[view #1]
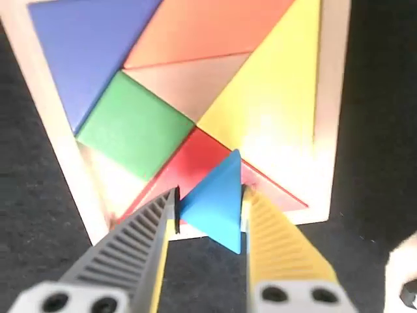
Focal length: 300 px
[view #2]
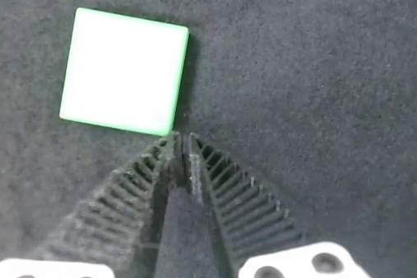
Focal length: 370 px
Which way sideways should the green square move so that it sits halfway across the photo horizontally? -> right
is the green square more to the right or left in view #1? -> left
